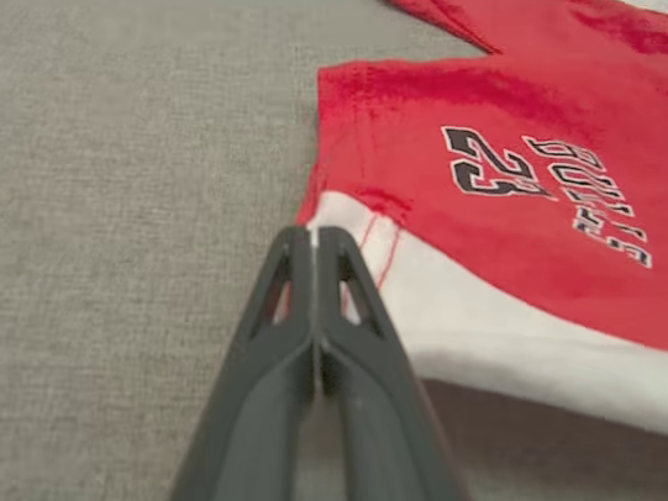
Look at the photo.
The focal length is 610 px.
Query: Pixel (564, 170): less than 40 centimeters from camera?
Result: yes
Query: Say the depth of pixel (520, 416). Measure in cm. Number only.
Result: 15.0
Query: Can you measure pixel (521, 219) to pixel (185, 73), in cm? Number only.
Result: 13.9
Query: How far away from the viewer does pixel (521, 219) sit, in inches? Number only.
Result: 6.6
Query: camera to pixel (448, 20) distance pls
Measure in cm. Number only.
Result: 29.1
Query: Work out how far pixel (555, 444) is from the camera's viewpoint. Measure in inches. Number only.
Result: 5.8
